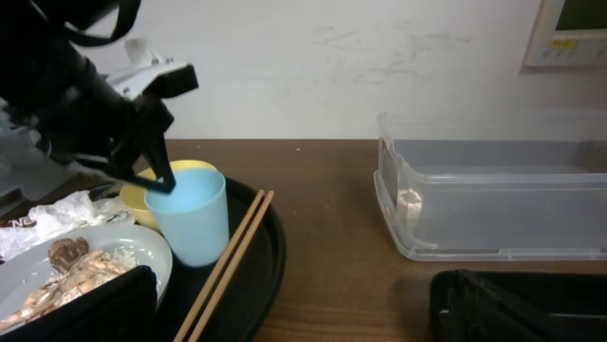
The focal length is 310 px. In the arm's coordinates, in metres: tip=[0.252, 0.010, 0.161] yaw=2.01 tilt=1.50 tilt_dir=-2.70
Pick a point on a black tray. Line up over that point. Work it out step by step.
Black tray: pixel (243, 308)
Going straight down, the gripper lands: below the picture
Gap right in the picture ~ -0.060 m
Gap up in the picture ~ 0.122 m
Picture right, in the arm's axes = (cos(yaw), sin(yaw)) = (cos(2.01), sin(2.01)) = (-0.425, 0.905)
Picture up, in the arm's axes = (-sin(yaw), cos(yaw)) = (-0.905, -0.425)
Move = gap right * picture right + gap up * picture up = -0.060 * (-0.425, 0.905) + 0.122 * (-0.905, -0.425) = (-0.085, -0.106) m
Goal = tip + move = (0.252, 0.010) + (-0.085, -0.106) = (0.167, -0.096) m
Length of the move = sqrt((-0.085)**2 + (-0.106)**2) = 0.136 m
Lined up before the move (within 0.02 m)? 0.136 >= 0.02, so no
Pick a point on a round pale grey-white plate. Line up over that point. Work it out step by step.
Round pale grey-white plate: pixel (26, 272)
Going straight down, the gripper lands: below the picture
Gap right in the picture ~ -0.295 m
Gap up in the picture ~ 0.162 m
Picture right, in the arm's axes = (cos(yaw), sin(yaw)) = (cos(2.01), sin(2.01)) = (-0.425, 0.905)
Picture up, in the arm's axes = (-sin(yaw), cos(yaw)) = (-0.905, -0.425)
Move = gap right * picture right + gap up * picture up = -0.295 * (-0.425, 0.905) + 0.162 * (-0.905, -0.425) = (-0.021, -0.336) m
Goal = tip + move = (0.252, 0.010) + (-0.021, -0.336) = (0.231, -0.326) m
Length of the move = sqrt((-0.021)**2 + (-0.336)**2) = 0.337 m
Lined up before the move (within 0.02 m)? 0.337 >= 0.02, so no
